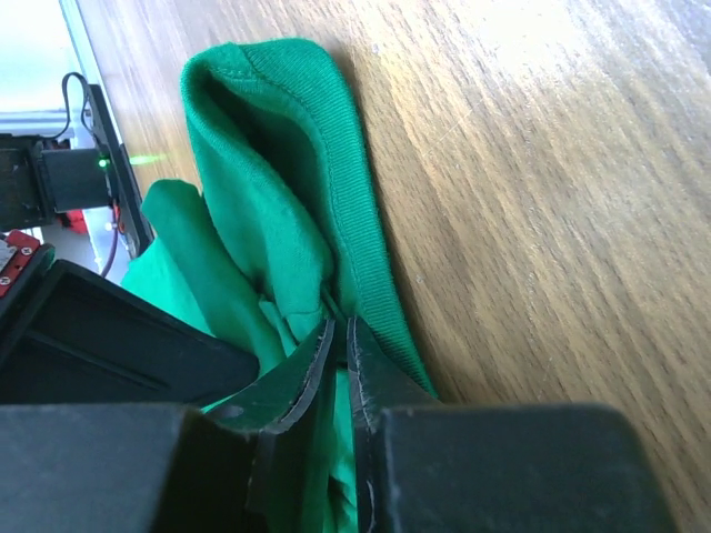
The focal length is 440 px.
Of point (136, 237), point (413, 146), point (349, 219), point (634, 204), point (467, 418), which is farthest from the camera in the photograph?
point (136, 237)

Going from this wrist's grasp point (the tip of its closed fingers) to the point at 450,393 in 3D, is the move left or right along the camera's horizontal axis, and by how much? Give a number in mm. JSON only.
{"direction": "right", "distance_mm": 23}

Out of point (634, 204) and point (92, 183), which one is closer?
point (634, 204)

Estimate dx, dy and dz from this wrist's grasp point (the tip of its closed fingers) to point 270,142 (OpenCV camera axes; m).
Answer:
(-0.025, -0.064, 0.004)

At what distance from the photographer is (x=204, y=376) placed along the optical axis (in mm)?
172

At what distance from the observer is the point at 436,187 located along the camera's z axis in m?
0.11

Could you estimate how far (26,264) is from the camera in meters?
0.13

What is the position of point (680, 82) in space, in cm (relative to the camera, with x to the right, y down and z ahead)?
(4.9, -2.9, 6.6)

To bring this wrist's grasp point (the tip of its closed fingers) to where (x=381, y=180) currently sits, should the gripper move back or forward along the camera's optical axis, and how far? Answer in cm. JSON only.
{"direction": "back", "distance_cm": 2.4}

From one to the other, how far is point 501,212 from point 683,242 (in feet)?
0.11

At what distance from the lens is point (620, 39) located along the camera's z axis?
0.233 feet

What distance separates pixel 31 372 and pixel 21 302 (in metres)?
0.02

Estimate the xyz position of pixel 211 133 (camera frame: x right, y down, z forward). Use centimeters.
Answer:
(-4.8, -4.5, 14.4)

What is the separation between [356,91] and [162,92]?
0.659ft

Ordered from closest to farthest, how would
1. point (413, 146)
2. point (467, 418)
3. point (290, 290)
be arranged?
point (467, 418) → point (413, 146) → point (290, 290)

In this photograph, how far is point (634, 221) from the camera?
76 mm

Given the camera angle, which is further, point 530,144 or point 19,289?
point 19,289

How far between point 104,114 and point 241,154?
0.37 metres

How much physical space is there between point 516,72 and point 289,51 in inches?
2.87

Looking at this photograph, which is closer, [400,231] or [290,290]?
[400,231]

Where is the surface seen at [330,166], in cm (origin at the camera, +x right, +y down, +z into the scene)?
(-0.8, -3.2, 13.4)

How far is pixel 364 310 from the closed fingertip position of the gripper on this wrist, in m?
0.02

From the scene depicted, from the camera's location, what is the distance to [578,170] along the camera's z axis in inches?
3.19

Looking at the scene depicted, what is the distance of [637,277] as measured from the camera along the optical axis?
78 millimetres

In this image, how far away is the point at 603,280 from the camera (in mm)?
82

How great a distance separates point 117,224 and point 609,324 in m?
0.54

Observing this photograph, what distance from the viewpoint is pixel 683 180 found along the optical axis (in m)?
0.07
